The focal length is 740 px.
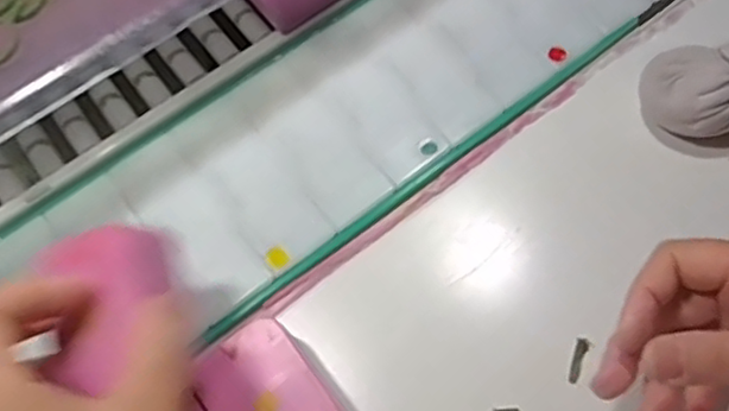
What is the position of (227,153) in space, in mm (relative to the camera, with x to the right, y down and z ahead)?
(-73, -29, 421)

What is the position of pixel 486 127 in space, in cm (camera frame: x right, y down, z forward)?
(6.7, -4.3, 40.2)

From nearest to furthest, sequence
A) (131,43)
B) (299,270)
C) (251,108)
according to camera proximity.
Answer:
(131,43) → (299,270) → (251,108)

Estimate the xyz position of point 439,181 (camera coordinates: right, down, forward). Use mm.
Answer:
(41, -13, 395)

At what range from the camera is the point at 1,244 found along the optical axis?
42.4cm

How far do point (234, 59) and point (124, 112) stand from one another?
0.228ft

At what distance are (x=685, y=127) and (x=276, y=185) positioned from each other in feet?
0.719

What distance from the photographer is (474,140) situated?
400 millimetres

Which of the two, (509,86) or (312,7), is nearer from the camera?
(509,86)

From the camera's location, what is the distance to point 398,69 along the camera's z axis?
420mm

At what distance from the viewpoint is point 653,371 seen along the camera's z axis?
0.268m

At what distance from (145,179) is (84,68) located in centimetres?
9.1

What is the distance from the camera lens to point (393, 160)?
0.400m

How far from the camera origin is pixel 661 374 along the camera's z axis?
0.266 m

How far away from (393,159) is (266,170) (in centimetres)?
6.9

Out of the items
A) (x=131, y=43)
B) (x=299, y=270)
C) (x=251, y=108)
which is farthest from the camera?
(x=251, y=108)

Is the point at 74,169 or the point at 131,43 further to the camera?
the point at 74,169

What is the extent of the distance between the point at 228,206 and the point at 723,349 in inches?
10.21

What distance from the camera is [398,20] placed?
43.4cm

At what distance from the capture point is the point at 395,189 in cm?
39.3

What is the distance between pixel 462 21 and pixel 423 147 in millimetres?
86

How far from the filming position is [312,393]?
333 mm

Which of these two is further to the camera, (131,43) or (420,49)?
(420,49)
